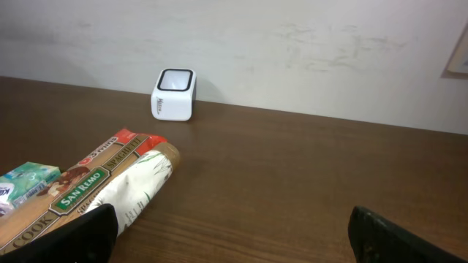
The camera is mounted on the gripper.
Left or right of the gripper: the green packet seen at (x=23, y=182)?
left

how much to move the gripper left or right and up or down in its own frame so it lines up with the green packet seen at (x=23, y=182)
left 0.241 m, then down 0.096 m

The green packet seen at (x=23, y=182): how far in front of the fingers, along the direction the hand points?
0.148 m

